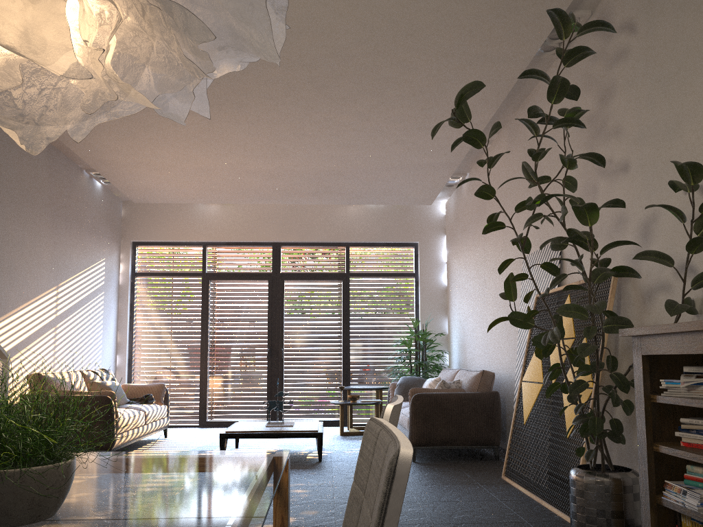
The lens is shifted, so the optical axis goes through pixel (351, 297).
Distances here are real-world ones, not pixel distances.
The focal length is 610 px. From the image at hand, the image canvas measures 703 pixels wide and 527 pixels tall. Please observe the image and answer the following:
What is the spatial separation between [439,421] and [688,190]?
12.0ft

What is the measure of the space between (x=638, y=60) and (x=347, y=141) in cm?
344

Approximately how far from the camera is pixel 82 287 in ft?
26.2

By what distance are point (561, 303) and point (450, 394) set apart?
70.7 inches

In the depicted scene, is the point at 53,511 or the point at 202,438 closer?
the point at 53,511

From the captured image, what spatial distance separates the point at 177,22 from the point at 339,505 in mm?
3725

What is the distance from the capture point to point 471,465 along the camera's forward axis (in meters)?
5.89

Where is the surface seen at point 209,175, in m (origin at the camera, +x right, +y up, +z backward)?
(-1.84, 1.58, -7.89)

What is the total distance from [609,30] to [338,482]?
3843 millimetres

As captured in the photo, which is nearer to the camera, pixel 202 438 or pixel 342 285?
pixel 202 438

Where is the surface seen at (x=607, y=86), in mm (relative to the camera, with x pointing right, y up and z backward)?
(1776, 1461, -4210)

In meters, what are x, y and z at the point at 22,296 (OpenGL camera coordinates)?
(-3.47, 0.00, -6.42)

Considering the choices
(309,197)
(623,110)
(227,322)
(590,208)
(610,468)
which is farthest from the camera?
(227,322)

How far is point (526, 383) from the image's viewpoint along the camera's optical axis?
516 centimetres

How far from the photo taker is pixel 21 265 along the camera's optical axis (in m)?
6.39

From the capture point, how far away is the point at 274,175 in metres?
7.91

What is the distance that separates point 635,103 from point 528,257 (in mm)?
2151

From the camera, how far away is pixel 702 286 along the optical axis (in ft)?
9.65

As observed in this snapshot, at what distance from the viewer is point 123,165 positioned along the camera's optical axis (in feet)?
24.5

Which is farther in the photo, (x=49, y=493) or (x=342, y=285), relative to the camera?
(x=342, y=285)

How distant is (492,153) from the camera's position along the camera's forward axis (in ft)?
23.2

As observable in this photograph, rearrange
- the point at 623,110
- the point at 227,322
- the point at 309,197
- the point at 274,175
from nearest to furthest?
the point at 623,110 → the point at 274,175 → the point at 309,197 → the point at 227,322

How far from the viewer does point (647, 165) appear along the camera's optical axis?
12.1 ft
